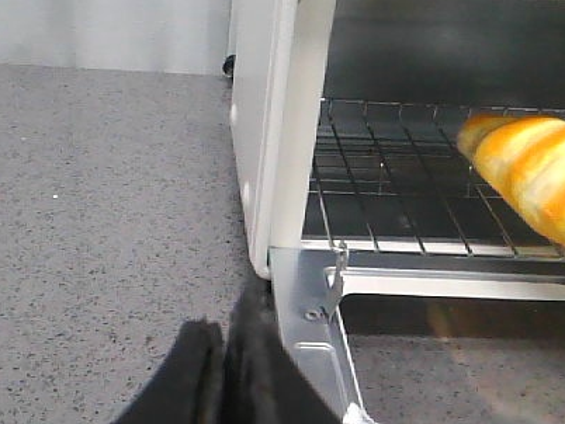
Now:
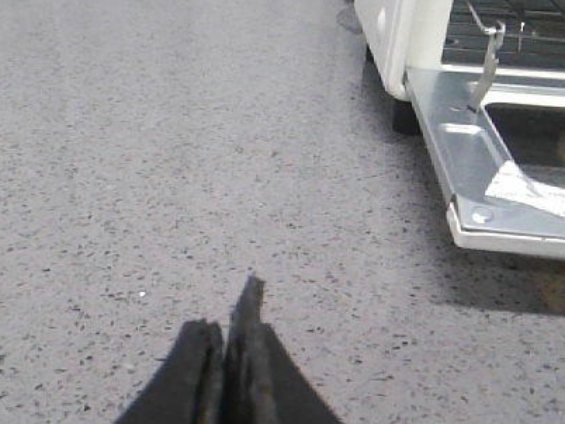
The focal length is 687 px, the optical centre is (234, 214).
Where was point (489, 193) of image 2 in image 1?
out of view
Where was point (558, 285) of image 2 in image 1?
out of view
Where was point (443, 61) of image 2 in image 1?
[304, 236]
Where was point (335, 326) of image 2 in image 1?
out of view
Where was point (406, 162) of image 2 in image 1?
hidden
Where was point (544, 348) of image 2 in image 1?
out of view
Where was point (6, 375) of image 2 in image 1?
out of view
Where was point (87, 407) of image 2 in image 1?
out of view
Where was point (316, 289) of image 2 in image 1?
out of view
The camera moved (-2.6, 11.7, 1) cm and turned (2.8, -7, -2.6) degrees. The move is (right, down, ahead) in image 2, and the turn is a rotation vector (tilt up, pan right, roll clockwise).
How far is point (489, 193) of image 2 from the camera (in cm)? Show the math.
Match in image 1: out of view, so can't triangulate
Depth ≈ 25.3 cm
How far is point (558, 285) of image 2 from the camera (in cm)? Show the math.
Match in image 1: out of view, so can't triangulate
Depth ≈ 26.6 cm
